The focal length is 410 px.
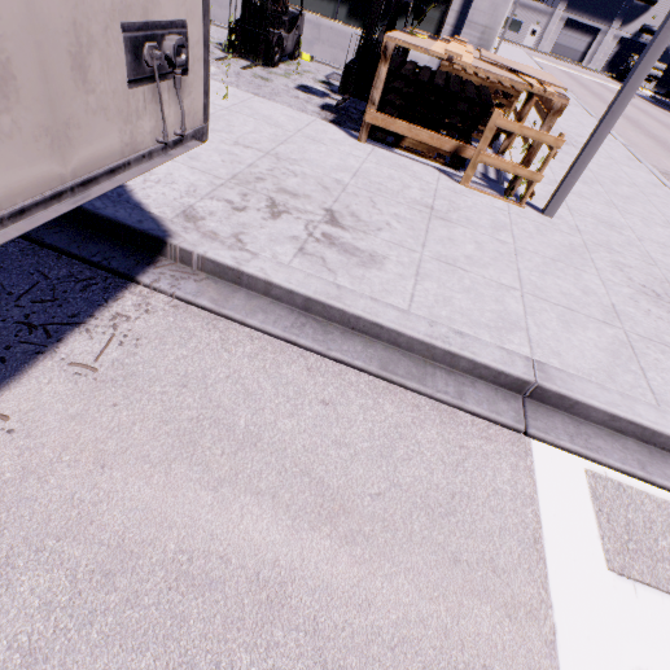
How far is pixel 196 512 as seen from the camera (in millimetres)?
2411

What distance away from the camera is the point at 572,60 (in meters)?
63.2

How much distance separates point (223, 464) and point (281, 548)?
639 mm

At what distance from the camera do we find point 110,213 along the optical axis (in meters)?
3.86

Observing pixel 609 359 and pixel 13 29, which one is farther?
pixel 609 359

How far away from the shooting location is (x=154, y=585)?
82.7 inches

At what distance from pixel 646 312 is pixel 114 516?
6173mm

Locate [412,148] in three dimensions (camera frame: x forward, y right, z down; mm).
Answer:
(7759, 1439, -3470)

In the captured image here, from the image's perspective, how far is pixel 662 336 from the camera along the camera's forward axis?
16.4 feet

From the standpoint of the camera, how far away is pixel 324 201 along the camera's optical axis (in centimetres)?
530

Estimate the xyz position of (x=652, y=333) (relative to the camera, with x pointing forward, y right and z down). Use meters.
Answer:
(4.98, 3.77, -0.01)

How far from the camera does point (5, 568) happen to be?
199 cm

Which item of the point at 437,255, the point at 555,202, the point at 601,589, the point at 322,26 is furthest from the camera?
the point at 322,26

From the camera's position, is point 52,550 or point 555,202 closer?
point 52,550

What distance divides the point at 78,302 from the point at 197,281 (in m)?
0.97

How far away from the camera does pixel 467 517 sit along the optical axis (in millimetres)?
2855

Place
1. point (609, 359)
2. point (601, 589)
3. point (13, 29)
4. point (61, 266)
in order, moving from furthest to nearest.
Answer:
point (609, 359)
point (61, 266)
point (601, 589)
point (13, 29)

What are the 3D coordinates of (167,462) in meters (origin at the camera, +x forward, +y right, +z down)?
(2.58, -1.05, 0.80)

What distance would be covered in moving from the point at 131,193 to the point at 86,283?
124 centimetres

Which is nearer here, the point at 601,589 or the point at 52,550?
the point at 52,550

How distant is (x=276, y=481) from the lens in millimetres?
2681

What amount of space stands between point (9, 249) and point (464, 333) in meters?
4.14

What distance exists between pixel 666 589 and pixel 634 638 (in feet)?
1.79
